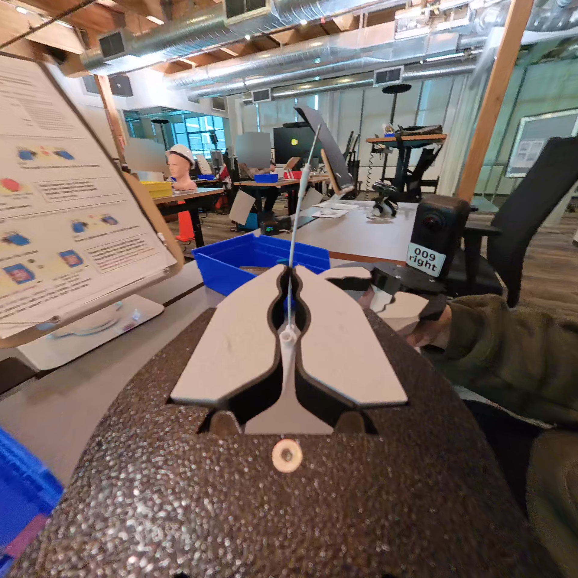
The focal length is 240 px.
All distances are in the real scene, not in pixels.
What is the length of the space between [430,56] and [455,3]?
45.49 inches

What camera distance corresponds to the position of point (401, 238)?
97.2cm

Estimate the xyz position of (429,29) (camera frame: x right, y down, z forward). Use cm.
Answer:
(228.1, -420.7, 394.0)

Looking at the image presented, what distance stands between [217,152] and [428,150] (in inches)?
147.88

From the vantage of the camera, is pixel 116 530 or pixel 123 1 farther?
pixel 123 1

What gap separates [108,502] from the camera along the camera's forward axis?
0.141ft

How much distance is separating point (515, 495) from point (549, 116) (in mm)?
1940

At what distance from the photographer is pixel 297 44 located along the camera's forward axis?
477.1 centimetres

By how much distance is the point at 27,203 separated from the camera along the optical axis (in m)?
0.368

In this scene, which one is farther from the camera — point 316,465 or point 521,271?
point 521,271

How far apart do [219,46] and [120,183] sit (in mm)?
6199

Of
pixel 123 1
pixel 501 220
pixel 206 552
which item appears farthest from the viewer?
pixel 123 1

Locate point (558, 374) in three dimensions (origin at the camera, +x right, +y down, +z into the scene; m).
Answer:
(0.294, 0.093, 0.266)

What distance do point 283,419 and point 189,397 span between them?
0.290m

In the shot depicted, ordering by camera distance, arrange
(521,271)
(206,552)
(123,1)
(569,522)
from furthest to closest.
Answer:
(123,1) → (521,271) → (569,522) → (206,552)

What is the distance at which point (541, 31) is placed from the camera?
127.65 inches

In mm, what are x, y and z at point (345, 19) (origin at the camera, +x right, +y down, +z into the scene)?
(1010, -4754, 4289)

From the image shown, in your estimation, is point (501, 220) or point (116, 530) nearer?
point (116, 530)

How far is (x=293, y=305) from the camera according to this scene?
43.1cm

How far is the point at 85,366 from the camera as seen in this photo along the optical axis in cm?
41.1

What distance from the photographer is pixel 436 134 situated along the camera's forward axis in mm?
2301

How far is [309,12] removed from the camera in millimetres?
2926

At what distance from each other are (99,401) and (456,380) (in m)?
0.489
